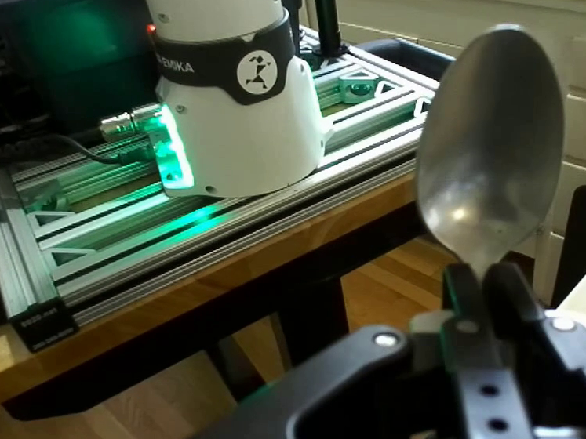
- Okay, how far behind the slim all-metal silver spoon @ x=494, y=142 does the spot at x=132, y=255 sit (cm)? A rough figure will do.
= 34
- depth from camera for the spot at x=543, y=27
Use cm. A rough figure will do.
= 115
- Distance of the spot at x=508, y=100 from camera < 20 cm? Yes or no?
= Yes.
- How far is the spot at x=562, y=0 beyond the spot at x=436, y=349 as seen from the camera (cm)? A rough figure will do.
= 98
